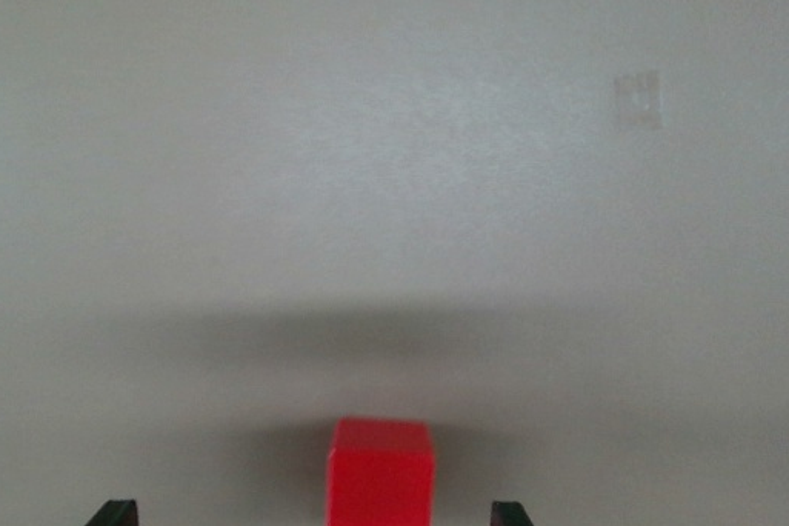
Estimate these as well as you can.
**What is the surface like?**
It is a plain, smooth, light grey surface with a slight sheen.

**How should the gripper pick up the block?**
Centre the jaws around the block and close them gently on its opposite sides.

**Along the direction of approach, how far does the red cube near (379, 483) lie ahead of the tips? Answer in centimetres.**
The red cube near (379, 483): 10.8 centimeters.

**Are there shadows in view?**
Yes, soft dark ones.

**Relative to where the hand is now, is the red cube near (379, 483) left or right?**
From what I can see, right.

